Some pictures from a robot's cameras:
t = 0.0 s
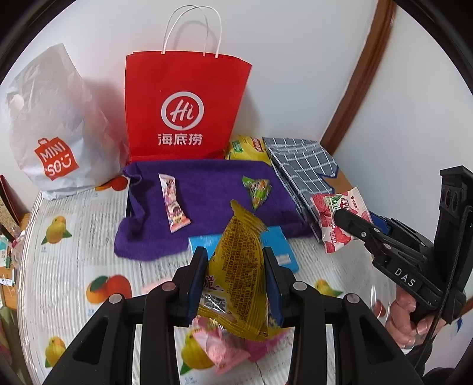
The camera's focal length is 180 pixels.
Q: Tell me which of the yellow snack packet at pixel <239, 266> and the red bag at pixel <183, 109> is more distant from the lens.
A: From the camera's viewpoint, the farther of the yellow snack packet at pixel <239, 266> and the red bag at pixel <183, 109> is the red bag.
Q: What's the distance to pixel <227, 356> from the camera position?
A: The range from the camera to pixel <227, 356> is 173 millimetres.
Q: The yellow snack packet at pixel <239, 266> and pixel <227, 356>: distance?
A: The direct distance between the yellow snack packet at pixel <239, 266> and pixel <227, 356> works out to 174 millimetres.
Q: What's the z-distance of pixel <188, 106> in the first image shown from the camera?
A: The depth of pixel <188, 106> in the first image shown is 302 millimetres.
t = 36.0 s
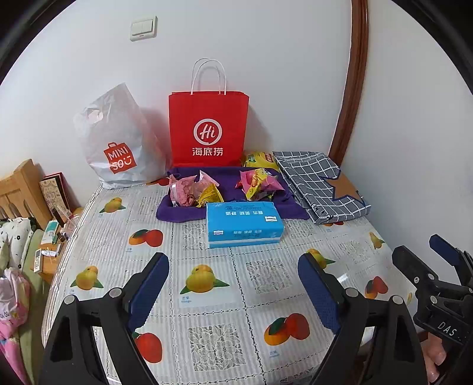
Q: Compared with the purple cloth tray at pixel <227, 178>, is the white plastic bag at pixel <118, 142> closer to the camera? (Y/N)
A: Y
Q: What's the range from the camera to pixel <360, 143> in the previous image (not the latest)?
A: The photo places pixel <360, 143> in the previous image (not the latest) at a depth of 526 millimetres.
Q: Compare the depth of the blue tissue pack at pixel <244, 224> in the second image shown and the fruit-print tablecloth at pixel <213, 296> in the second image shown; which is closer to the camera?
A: Of the blue tissue pack at pixel <244, 224> in the second image shown and the fruit-print tablecloth at pixel <213, 296> in the second image shown, the camera is closer to the fruit-print tablecloth.
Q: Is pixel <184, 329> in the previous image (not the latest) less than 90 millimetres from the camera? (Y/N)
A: N
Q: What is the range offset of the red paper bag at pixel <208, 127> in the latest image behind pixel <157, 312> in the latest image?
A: Measured from the camera, the red paper bag at pixel <208, 127> in the latest image sits behind pixel <157, 312> in the latest image by 249 millimetres.
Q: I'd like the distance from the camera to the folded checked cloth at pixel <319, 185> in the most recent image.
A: From the lens, the folded checked cloth at pixel <319, 185> in the most recent image is about 567 millimetres away.
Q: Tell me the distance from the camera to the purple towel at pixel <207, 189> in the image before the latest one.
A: The purple towel at pixel <207, 189> in the image before the latest one has a depth from the camera of 395 millimetres.
